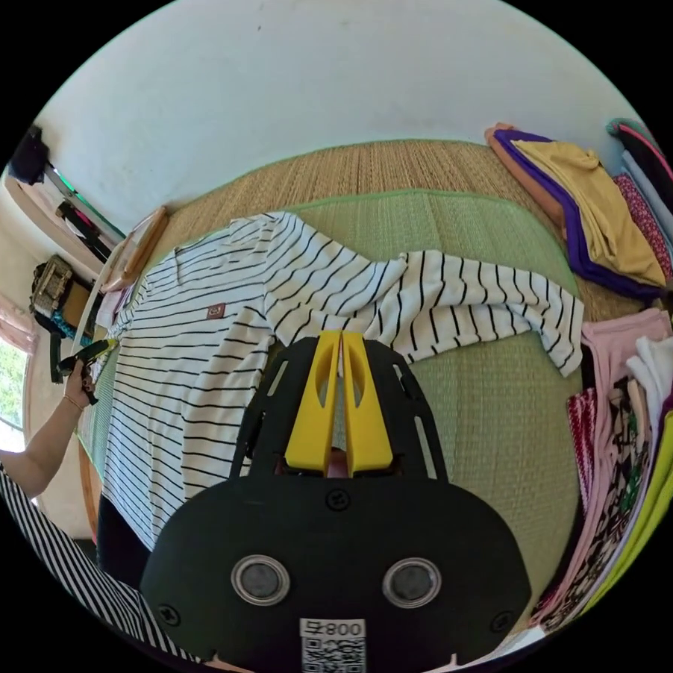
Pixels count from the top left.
1. Where along the depth axis is the shirt at (202, 362), counting from the camera? Use a full sentence.
In camera coordinates, the shirt at (202, 362) has a depth of 27.2 cm.
2. Quick one: depth of the point at (333, 224)? Use a full sentence.
From the viewpoint of this photo, the point at (333, 224) is 29.8 cm away.
3. distance camera the point at (383, 274)
Use a full sentence.
The distance between the lens and the point at (383, 274) is 22.4 cm.
4. Distance from the point at (386, 445) to the shirt at (202, 362)? Use a full sentence.
Taking depth into account, the shirt at (202, 362) and the point at (386, 445) are 30.1 cm apart.
